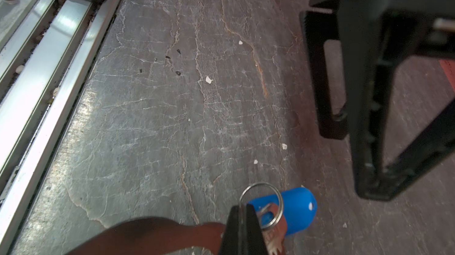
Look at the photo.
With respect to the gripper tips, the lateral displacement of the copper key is 0.7 in to the right.
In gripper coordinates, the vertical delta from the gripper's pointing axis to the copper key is 0.3 in down.
